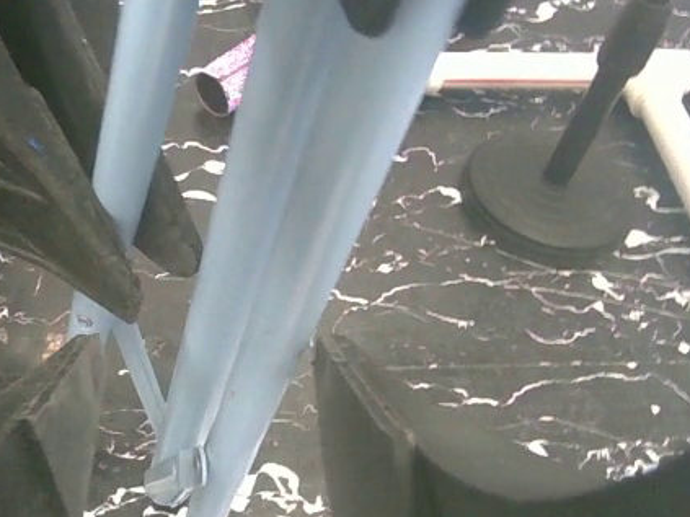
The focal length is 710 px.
Prompt: Could you figure out which of pixel (623, 30) and pixel (573, 13) is farther away?
Response: pixel (573, 13)

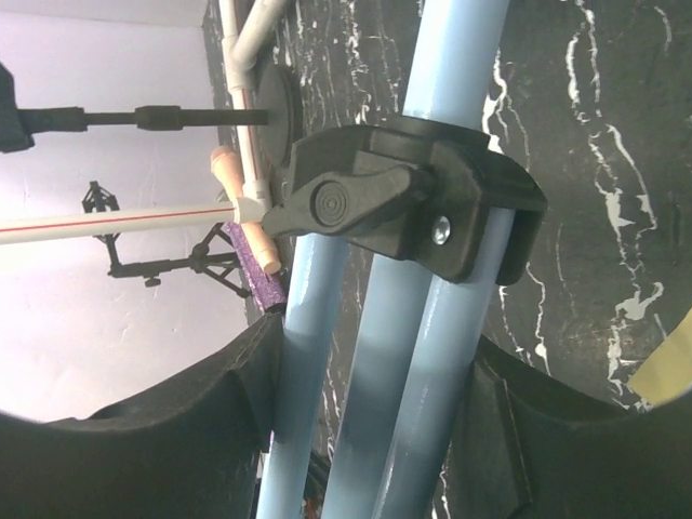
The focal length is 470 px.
Prompt: Could you figure out which of pixel (628, 111) and pixel (122, 356) is farther away?
Response: pixel (122, 356)

